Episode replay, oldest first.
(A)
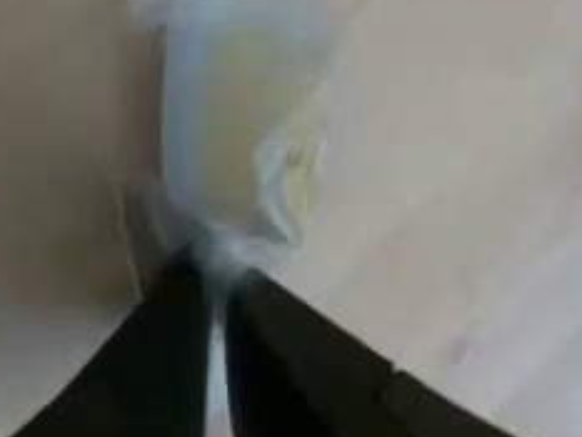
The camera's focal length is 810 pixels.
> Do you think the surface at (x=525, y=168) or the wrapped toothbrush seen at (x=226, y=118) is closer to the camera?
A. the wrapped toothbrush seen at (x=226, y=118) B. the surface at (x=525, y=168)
A
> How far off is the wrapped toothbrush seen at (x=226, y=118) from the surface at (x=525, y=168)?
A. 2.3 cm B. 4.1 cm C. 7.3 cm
C
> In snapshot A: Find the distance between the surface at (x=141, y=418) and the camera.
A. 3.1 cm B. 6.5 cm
B
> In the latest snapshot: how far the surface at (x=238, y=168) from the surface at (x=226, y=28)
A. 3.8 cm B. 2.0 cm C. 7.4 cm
B
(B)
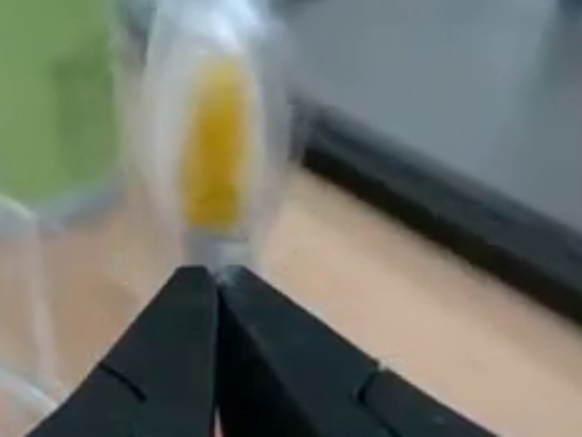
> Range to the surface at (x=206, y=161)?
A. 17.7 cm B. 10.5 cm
B
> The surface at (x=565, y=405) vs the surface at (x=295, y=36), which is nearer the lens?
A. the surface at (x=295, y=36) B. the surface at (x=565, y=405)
B
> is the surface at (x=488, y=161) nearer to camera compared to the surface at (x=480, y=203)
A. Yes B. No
B
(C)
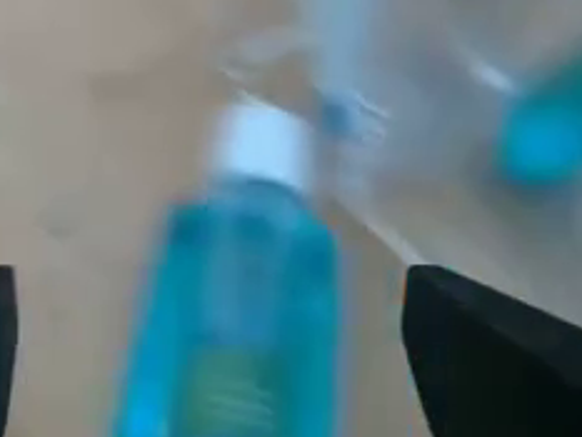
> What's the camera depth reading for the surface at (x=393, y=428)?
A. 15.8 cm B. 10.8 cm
A
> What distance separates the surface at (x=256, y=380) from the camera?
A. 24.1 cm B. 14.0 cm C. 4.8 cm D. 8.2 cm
B
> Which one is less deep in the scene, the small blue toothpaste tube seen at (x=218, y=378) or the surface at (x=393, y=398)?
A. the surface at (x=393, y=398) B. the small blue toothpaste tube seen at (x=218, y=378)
B
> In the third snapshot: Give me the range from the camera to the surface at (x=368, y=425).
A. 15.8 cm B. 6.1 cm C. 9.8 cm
A
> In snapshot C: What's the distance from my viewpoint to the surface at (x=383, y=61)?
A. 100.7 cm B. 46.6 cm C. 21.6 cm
C
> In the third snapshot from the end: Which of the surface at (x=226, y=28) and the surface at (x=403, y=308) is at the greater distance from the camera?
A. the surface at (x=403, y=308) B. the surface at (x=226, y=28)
A
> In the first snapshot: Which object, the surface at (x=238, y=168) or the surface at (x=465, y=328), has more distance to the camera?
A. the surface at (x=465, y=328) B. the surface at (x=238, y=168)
A
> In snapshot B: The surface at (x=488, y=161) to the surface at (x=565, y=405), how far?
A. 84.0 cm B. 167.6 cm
B
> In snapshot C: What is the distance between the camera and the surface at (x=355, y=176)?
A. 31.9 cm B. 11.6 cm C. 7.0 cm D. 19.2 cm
D
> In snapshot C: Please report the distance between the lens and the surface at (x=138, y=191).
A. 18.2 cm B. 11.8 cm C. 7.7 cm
A
